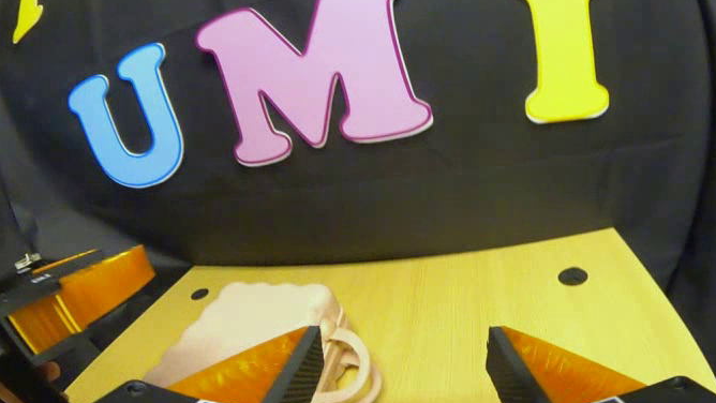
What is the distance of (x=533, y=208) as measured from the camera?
0.60 m

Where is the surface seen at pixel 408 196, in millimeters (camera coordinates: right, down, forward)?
(92, -9, 613)

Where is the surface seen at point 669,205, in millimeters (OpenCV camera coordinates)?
(696, 22, 536)

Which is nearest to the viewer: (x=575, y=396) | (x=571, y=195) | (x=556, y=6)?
(x=575, y=396)

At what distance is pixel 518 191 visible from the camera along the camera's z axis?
22.79 inches

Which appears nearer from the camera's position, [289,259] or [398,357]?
[398,357]

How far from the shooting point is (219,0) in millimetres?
447

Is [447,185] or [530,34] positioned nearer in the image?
[530,34]

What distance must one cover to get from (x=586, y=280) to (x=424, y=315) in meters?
0.31

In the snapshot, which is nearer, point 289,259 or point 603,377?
point 603,377

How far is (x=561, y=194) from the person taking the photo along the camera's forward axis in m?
0.57

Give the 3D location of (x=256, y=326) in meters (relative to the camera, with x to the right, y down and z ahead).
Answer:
(-0.137, 0.187, 0.412)

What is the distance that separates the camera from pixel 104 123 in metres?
0.57

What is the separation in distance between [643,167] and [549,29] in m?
0.37

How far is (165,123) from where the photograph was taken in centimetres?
56.5

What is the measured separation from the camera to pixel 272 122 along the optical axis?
21.64 inches

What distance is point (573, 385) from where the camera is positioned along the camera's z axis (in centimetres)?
7.9

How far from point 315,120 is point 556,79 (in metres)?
0.41

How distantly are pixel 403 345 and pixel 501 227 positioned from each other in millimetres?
319

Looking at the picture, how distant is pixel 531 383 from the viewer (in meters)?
0.09

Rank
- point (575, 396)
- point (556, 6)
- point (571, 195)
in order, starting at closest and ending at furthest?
point (575, 396)
point (556, 6)
point (571, 195)

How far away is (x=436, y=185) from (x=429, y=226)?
106 millimetres

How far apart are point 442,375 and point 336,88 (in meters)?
0.52
